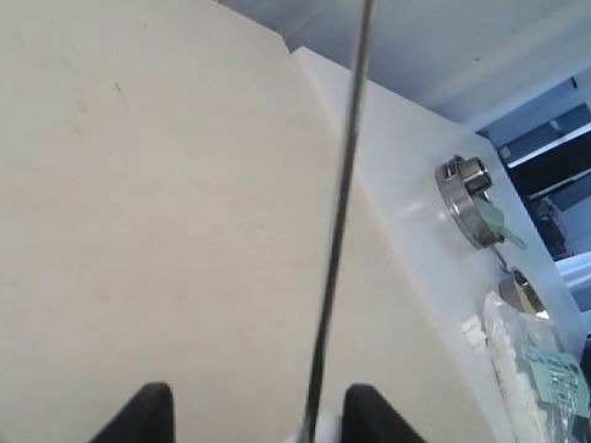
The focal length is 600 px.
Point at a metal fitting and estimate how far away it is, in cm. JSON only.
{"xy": [468, 197], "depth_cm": 117.8}
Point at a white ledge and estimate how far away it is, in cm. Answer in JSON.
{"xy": [415, 159], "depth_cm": 119.5}
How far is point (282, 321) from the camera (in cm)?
53.7
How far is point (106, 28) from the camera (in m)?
0.534
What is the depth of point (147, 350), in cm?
38.8
